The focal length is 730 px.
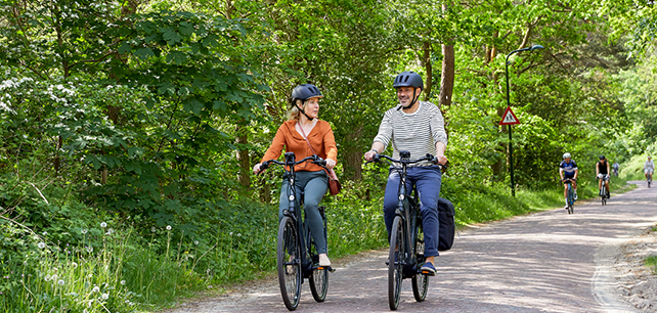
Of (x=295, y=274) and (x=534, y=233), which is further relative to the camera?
(x=534, y=233)

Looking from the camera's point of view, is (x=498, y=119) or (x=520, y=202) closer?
(x=520, y=202)

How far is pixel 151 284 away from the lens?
25.0 feet

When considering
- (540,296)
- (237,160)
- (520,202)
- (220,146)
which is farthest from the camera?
(520,202)

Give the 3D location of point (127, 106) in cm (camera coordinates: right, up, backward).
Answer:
(-243, 60, -875)

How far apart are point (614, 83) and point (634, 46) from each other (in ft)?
72.9

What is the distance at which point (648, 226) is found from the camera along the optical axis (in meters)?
17.7

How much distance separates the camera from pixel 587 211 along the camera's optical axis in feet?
80.1

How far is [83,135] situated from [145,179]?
1.36m

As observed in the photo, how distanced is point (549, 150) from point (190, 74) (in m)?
27.5

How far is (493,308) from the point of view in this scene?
689 centimetres

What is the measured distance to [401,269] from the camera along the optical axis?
680 cm

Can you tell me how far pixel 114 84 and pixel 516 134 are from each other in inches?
965

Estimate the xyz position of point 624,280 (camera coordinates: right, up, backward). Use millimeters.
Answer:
(3864, -1624, -9686)

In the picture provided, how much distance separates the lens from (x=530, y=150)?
34.2 m

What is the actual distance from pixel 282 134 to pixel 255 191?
7.48 meters

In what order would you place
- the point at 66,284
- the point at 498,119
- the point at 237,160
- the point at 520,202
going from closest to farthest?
the point at 66,284 < the point at 237,160 < the point at 520,202 < the point at 498,119

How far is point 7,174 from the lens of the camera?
7.81 meters

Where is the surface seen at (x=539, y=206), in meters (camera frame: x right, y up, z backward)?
(7.96, -1.87, -27.88)

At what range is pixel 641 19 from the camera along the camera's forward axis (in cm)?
1697

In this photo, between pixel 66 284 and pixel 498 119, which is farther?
pixel 498 119

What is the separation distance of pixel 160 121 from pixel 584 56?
34831mm

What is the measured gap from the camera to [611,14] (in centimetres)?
2364
